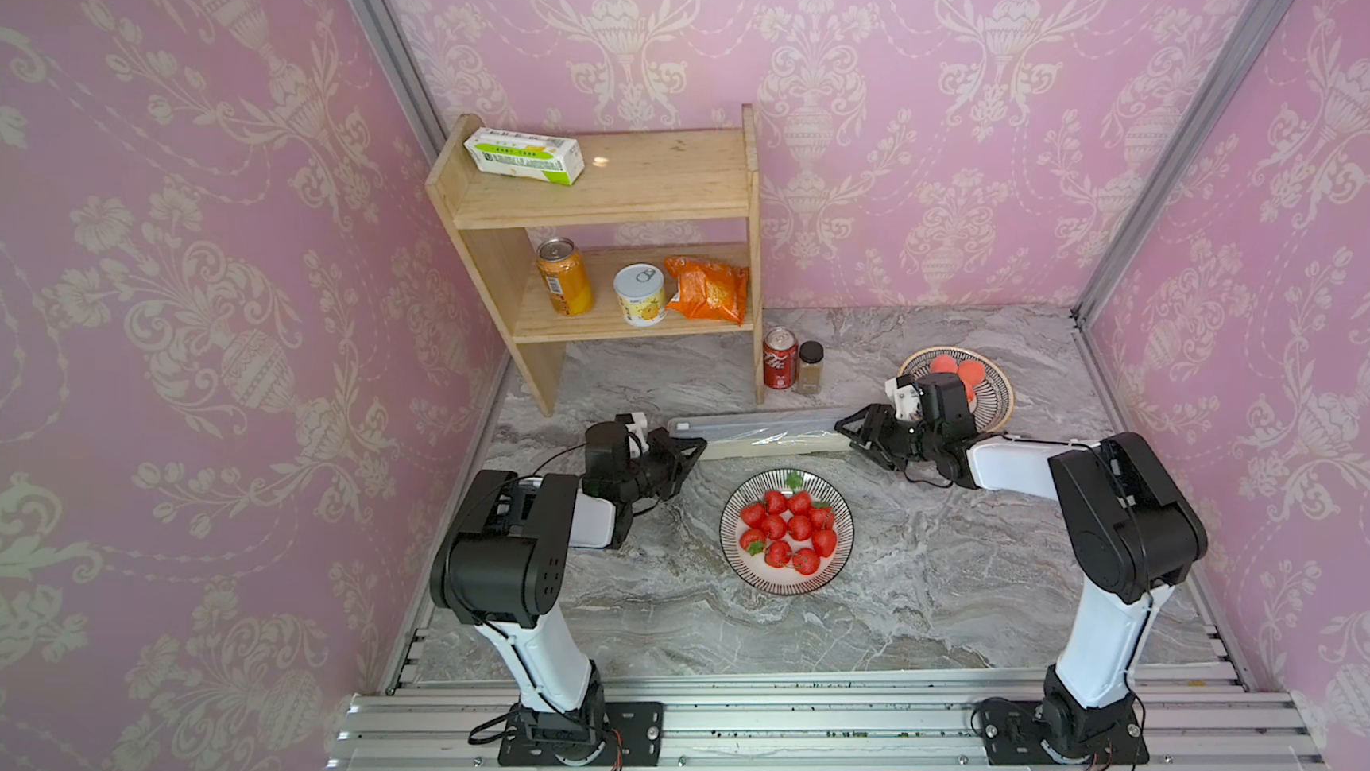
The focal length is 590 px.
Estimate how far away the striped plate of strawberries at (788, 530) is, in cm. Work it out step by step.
Physical size: about 20.6 cm
Endpoints: (721, 530), (856, 530)
Size in the image = 856 - 721 = 135 px
Depth = focal length * physical size / size in the image = 590 * 20.6 / 135 = 90.0 cm
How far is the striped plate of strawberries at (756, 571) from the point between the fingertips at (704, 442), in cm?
21.9
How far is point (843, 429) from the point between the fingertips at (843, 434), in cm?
4.0
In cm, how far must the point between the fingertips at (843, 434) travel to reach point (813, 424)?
5.5
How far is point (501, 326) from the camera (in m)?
0.886
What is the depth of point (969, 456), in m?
0.735
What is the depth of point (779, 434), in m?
0.973
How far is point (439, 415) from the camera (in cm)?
98.8
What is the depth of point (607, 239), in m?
1.131
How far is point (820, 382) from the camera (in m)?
1.083
